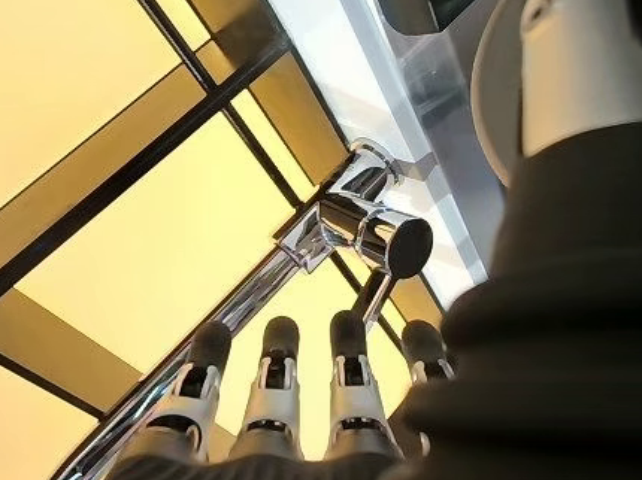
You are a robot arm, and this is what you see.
the spot at (x=469, y=228) minus the spot at (x=348, y=240) depth:
7 cm
the spot at (x=272, y=428) depth estimate:
10 cm
viewer distance to the spot at (x=474, y=204):
35 cm
distance between the spot at (x=469, y=228) and the spot at (x=348, y=240):
12 cm
the spot at (x=150, y=20) depth:
29 cm
